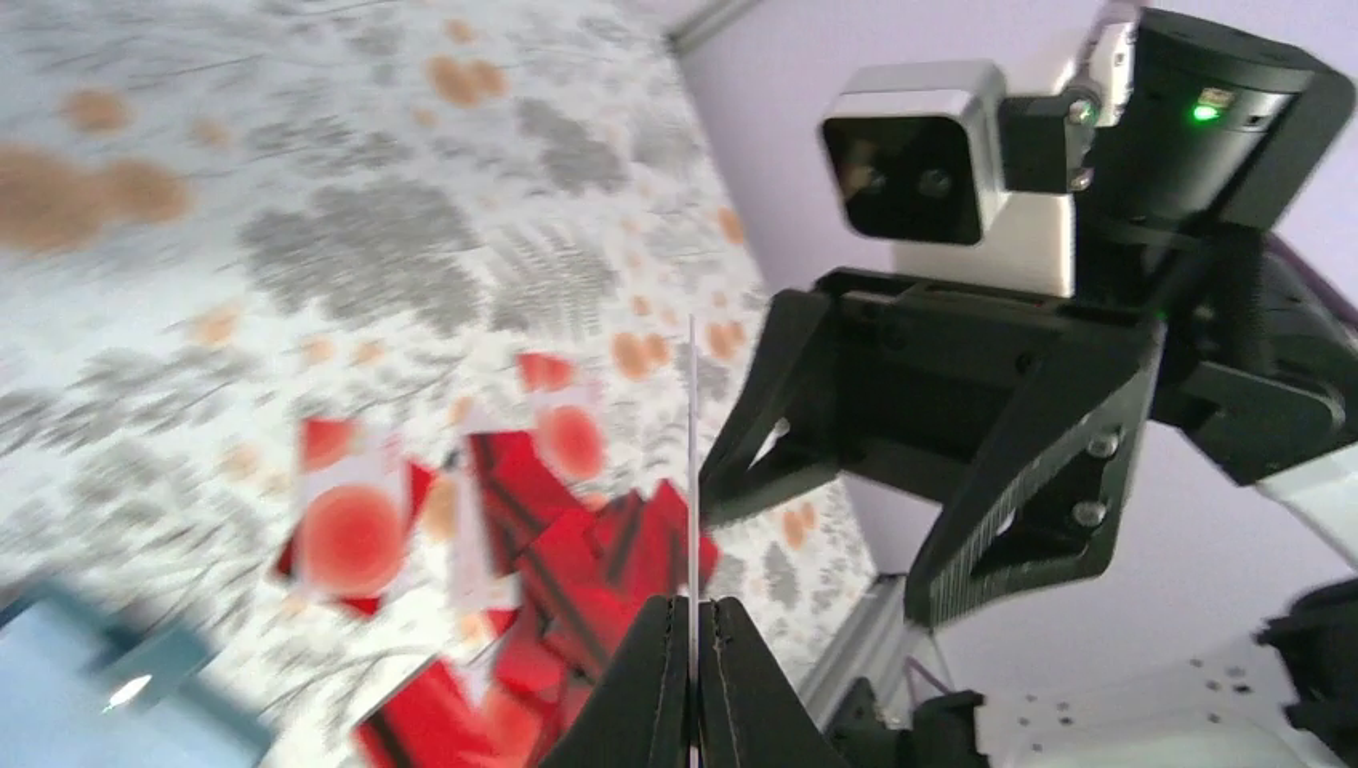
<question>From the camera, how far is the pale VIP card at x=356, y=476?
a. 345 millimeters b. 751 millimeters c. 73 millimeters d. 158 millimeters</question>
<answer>a</answer>
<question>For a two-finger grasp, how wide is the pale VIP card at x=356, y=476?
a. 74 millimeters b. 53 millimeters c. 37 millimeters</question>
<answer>b</answer>
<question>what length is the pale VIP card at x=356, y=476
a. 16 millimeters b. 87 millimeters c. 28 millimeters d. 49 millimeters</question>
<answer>b</answer>
